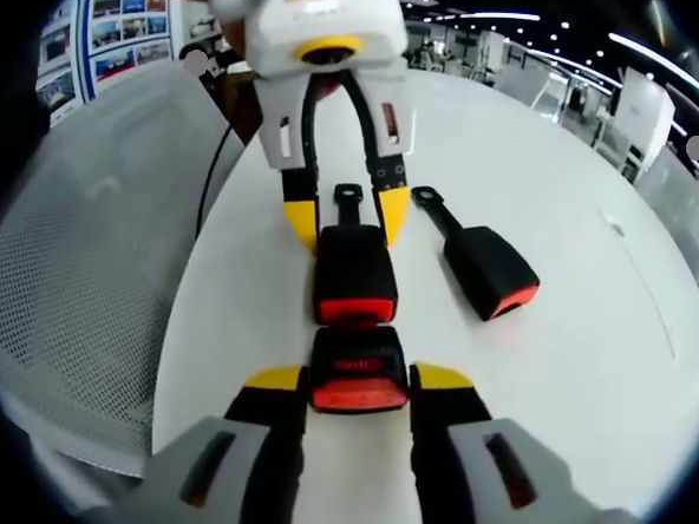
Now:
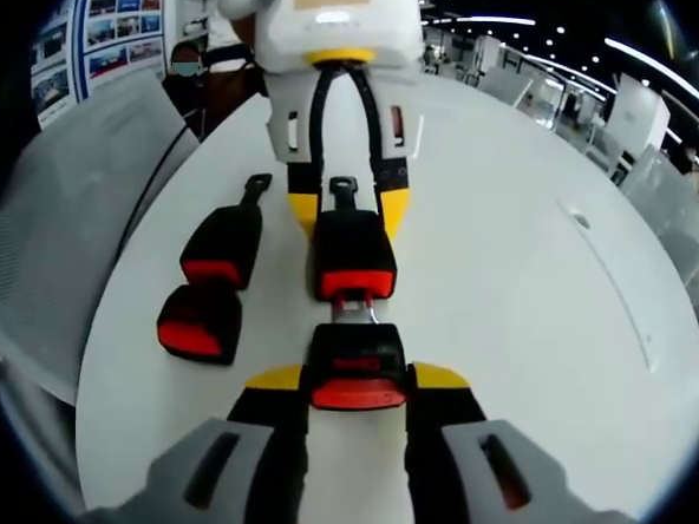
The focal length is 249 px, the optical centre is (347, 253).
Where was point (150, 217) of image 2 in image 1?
[214, 232]
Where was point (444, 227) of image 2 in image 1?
[533, 242]
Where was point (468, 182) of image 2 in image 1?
[533, 195]
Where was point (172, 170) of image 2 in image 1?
[222, 175]
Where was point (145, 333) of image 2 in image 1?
hidden
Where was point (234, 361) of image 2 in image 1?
hidden
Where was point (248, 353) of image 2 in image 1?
hidden
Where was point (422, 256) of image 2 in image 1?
hidden
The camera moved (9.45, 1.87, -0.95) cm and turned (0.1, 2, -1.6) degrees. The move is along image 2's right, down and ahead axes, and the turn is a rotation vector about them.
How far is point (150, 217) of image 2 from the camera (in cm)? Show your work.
In image 1: (214, 232)
Lens distortion: too large to triangulate
Depth ≈ 22.2 cm
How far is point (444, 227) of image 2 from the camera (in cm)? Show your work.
In image 1: (533, 242)
Lens distortion: too large to triangulate
Depth ≈ 22.1 cm
